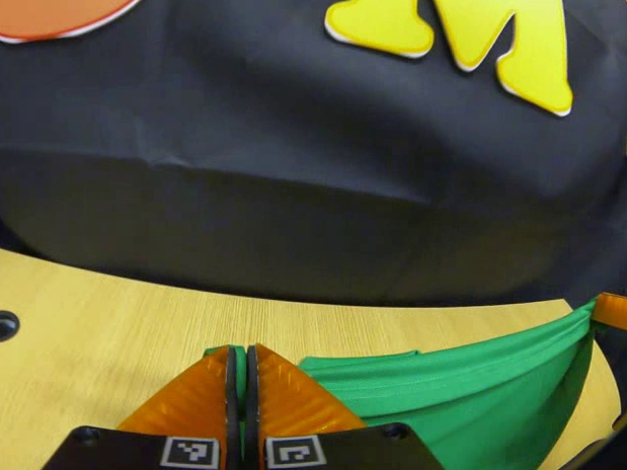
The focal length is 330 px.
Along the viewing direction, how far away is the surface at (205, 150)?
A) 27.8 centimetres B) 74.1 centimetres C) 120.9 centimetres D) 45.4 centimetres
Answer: A
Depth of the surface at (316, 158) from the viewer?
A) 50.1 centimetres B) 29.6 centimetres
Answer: B
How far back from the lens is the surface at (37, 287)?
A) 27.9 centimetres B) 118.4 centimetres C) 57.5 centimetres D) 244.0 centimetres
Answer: A
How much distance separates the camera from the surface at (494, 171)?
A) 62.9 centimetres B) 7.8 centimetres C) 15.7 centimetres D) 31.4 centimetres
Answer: D
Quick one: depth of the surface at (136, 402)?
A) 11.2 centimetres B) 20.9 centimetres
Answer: B
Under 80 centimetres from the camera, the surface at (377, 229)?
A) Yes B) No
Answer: A
